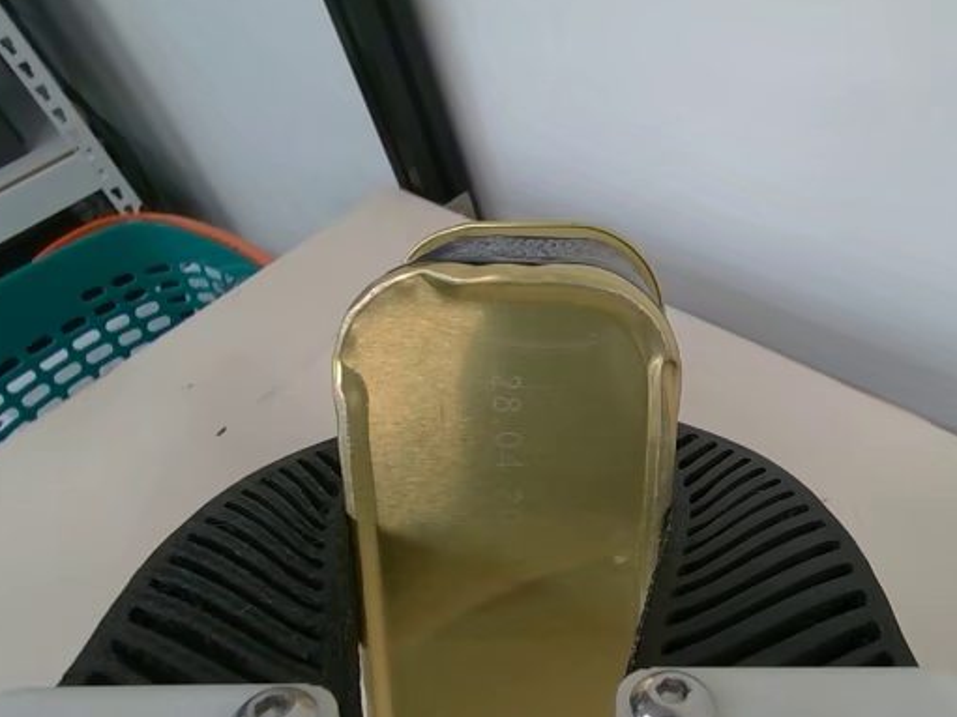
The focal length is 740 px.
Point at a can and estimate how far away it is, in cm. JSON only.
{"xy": [506, 365], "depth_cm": 9.3}
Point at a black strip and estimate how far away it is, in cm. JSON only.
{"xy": [377, 25], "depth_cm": 48.0}
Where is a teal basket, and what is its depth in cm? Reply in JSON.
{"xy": [66, 319], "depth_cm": 72.6}
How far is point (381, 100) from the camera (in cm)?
52.2
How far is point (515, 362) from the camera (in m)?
0.093
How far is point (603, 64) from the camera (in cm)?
40.9
